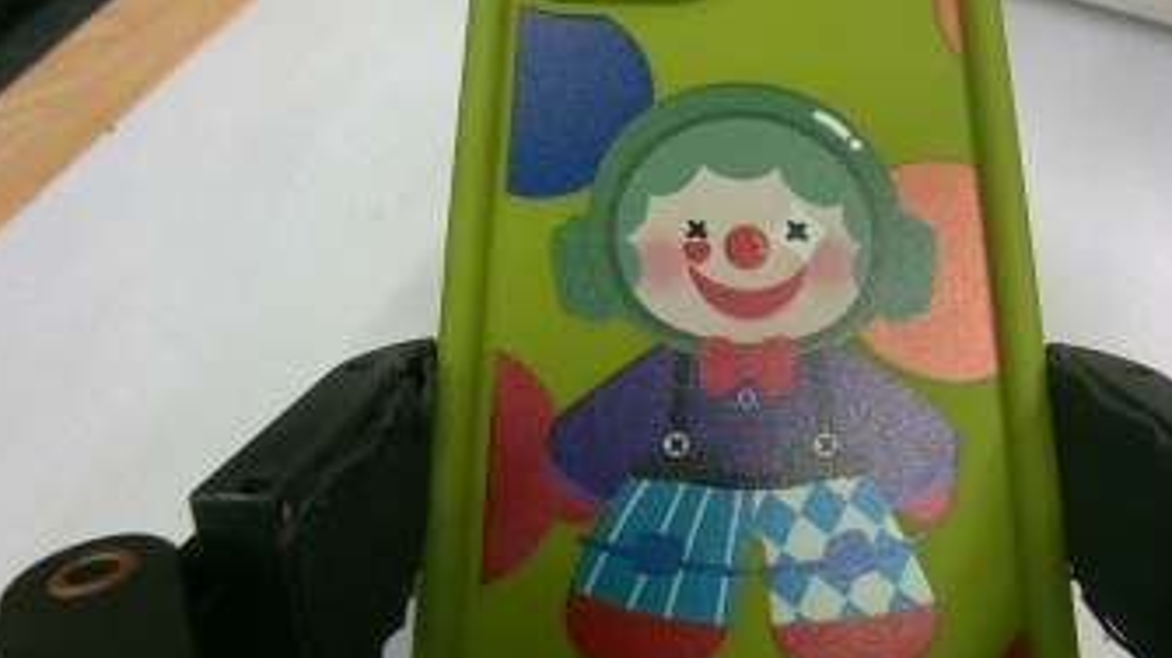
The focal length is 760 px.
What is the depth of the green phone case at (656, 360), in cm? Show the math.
Physical size ≈ 6.8 cm
Endpoints: (442, 360), (1040, 360)
Apparent size = 1040 − 442 = 598 px
Distance from the camera = focal length × physical size / apparent size = 760 × 6.8 / 598 = 8.6 cm
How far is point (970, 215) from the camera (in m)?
0.091
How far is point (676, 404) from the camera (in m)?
0.086
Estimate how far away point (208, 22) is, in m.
0.315
